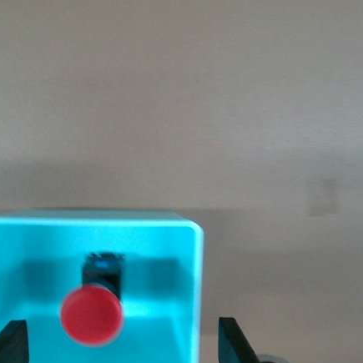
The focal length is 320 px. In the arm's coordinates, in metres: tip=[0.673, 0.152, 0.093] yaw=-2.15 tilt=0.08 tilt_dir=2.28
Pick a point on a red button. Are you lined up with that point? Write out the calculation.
Red button: at (92, 314)
Where the gripper would land: (135, 259)
Offset right in the image ≈ -0.022 m
Offset up in the image ≈ -0.007 m
Image right, in the arm's axes = (cos(yaw), sin(yaw)) = (cos(-2.15), sin(-2.15)) = (-0.547, -0.837)
Image up, in the arm's axes = (-sin(yaw), cos(yaw)) = (0.837, -0.547)
Move = offset right × image right + offset up × image up = -0.022 × (-0.547, -0.837) + (-0.007) × (0.837, -0.547) = (0.006, 0.022) m
Goal = tip + move = (0.673, 0.152) + (0.006, 0.022) = (0.679, 0.174) m
Length of the move = √(0.006² + 0.022²) = 0.023 m
Lined up (within 0.02 m)? 0.023 ≥ 0.02, so no
